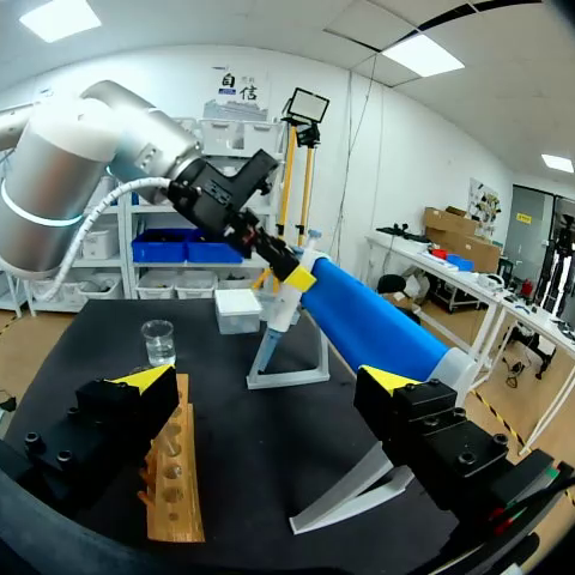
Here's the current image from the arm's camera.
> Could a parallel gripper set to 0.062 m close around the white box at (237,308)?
no
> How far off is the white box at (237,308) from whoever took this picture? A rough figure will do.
around 61 cm
